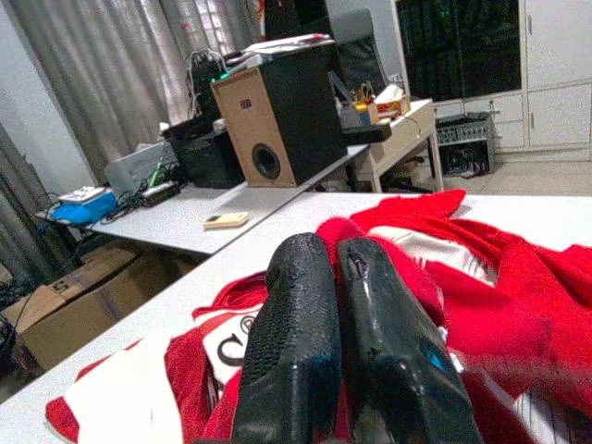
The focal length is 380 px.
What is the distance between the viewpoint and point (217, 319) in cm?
37.0

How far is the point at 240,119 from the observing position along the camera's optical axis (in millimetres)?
1025

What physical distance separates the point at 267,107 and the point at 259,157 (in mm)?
159

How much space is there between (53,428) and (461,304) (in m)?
0.499

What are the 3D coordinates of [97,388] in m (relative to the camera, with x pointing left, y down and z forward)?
(0.246, 0.204, 0.452)

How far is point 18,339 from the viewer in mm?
1102

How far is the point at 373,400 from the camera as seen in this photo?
0.197 feet

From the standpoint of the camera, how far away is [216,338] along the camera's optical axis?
0.345 metres

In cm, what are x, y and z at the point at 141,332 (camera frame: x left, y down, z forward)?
(25.0, 17.6, 58.7)

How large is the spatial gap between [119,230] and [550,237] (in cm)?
106.6

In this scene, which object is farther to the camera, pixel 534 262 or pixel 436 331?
pixel 534 262

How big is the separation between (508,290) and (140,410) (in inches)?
15.68

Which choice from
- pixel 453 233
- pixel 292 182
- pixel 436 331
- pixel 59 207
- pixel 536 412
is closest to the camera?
pixel 436 331

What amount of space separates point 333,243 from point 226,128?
1.131 meters

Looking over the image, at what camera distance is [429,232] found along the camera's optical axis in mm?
466

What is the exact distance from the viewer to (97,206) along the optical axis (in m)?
1.290

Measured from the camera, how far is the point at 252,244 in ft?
2.592

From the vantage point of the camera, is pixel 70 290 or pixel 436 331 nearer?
pixel 436 331

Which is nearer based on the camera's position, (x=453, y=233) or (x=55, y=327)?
(x=453, y=233)

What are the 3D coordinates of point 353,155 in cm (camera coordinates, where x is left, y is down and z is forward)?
(-16.2, -19.6, 113.5)

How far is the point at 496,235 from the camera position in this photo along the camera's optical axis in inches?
16.54

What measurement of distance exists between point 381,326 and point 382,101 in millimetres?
1433

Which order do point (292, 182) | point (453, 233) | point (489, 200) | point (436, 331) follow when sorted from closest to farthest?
point (436, 331), point (453, 233), point (489, 200), point (292, 182)
